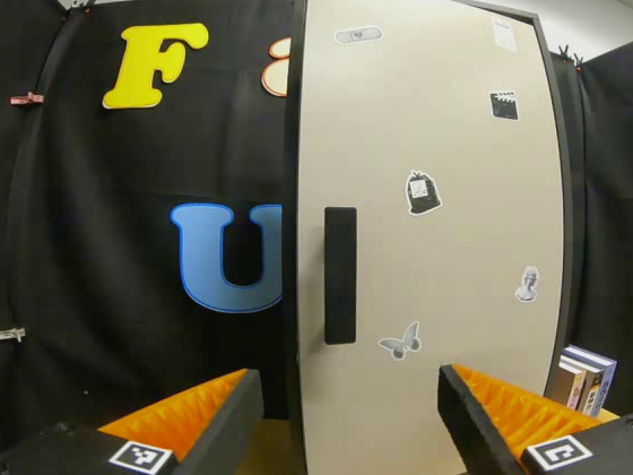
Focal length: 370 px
- Give me the range from the camera to the spot at 618,55. Tell me briefly.
- Somewhere near 930 mm.
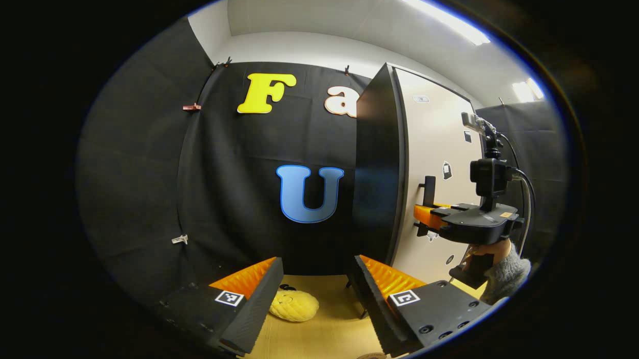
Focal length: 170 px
- Give me the range from the camera to the spot at 303,143. Tell me briefly.
- Somewhere near 772 mm.
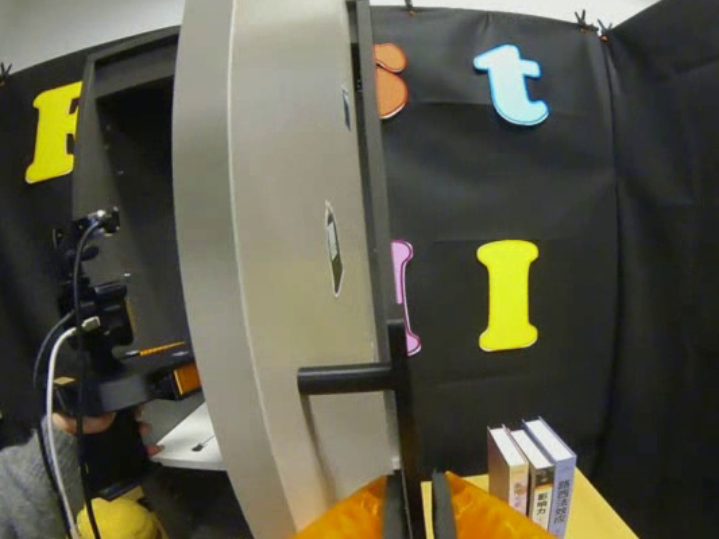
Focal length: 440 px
- Give me the range from the camera to the spot at 497,154. Tell me briefly.
- Somewhere near 965 mm.
